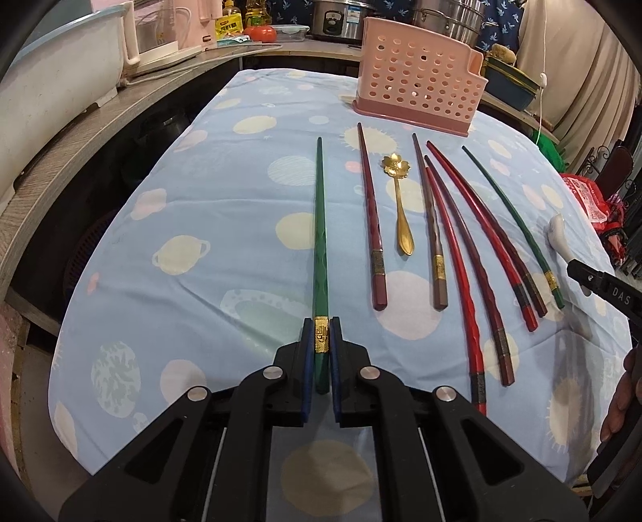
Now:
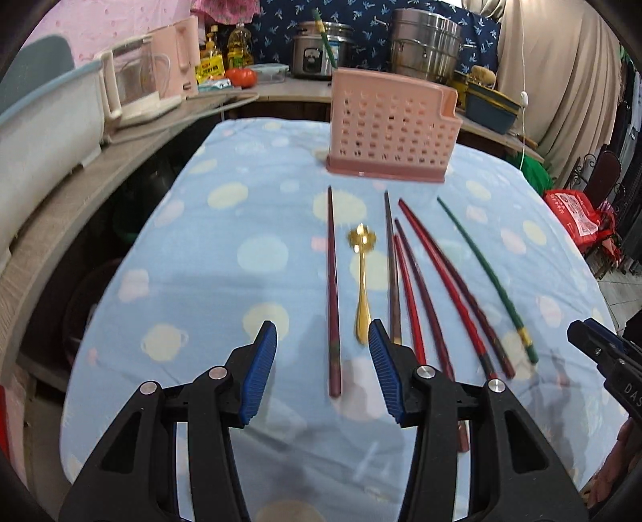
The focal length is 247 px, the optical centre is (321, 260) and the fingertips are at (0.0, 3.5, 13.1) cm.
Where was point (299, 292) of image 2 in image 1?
[335, 204]
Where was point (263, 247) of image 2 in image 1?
[294, 165]
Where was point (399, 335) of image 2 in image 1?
[440, 253]
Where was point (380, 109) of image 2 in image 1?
[411, 58]
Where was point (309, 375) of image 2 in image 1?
[349, 285]
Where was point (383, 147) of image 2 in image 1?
[412, 94]
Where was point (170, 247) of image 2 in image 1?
[192, 167]
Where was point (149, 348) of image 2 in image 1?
[162, 262]
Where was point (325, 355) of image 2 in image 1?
[367, 265]
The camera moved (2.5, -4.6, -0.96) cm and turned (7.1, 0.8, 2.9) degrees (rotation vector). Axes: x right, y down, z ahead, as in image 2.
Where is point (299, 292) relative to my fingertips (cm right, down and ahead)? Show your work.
In image 1: (335, 204)
Lens distortion: small
Corrected for the turn = (335, 204) rotated by (-7.1, -0.8, -2.9) degrees = (329, 235)
Shift in y = 235 - 292 = -57 px
Pixels from centre = 235 - 260 = -25 px
Depth = (focal length · move down - pixels from centre · move ahead) / shift = (247 · (-4.6) - (-25) · (-0.96)) / (-57) = (-1136.2 - 24) / (-57) = -1160.2 / (-57) = 20.4 cm
Right of the camera = (x - centre x) · depth / focal length = (299 - 321) · 20.4 / 247 = -1.8 cm
Down from the camera = (y - centre y) · depth / focal length = (292 - 260) · 20.4 / 247 = 2.6 cm
Offset = (right, down, depth) - fingertips = (-1.8, 2.6, 20.4) - (0.0, 3.5, 13.1) = (-1.8, -0.9, 7.3) cm
Between the fingers? no
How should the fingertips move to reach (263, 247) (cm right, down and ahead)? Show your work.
In image 1: (294, 165)
Lens distortion: too large to triangulate
Depth ≈ 23.2 cm
Right of the camera ≈ -5.6 cm
Down from the camera ≈ -1.2 cm
Offset = (right, down, depth) - fingertips = (-5.6, -1.2, 23.2) - (0.0, 3.5, 13.1) = (-5.6, -4.7, 10.1) cm
Between the fingers? no
